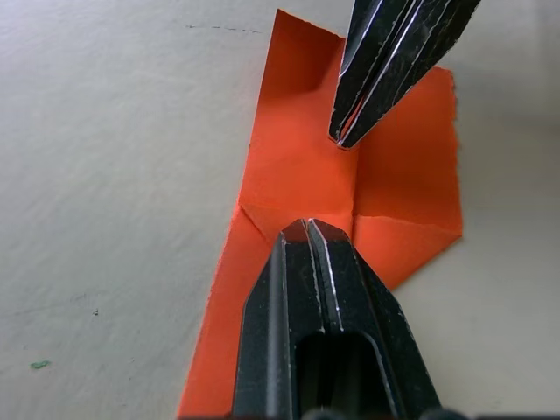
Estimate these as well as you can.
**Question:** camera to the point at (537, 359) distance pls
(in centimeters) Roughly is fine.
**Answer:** around 10 cm

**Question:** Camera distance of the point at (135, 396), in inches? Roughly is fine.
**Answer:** around 3 in

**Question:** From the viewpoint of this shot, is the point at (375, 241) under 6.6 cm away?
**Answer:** no

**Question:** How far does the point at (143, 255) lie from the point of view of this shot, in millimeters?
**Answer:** around 101 mm

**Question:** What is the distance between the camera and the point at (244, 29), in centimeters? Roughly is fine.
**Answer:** around 15 cm

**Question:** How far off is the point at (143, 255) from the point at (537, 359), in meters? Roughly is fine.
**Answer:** around 0.12 m

